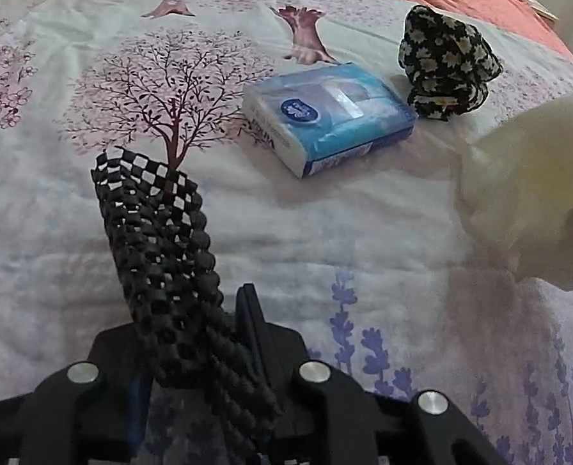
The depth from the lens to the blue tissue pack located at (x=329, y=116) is 16.3 cm.
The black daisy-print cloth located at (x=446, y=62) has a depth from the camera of 18.3 cm.
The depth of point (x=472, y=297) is 14.6 cm.
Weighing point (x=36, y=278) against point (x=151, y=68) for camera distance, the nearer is point (x=36, y=278).
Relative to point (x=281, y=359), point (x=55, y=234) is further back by 4.2 cm.
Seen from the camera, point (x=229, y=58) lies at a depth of 21.3 cm.
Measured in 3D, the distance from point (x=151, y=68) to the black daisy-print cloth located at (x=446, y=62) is 16.2 cm.
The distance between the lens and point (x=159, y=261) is 8.9 cm.
